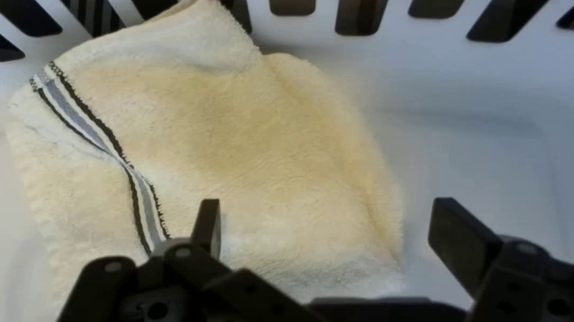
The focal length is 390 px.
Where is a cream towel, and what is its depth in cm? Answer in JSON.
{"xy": [241, 142], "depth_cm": 18.6}
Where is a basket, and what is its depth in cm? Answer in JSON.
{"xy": [418, 83], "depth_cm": 21.1}
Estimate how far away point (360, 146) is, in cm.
19.7
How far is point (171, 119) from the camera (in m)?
0.183
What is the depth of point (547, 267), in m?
0.107
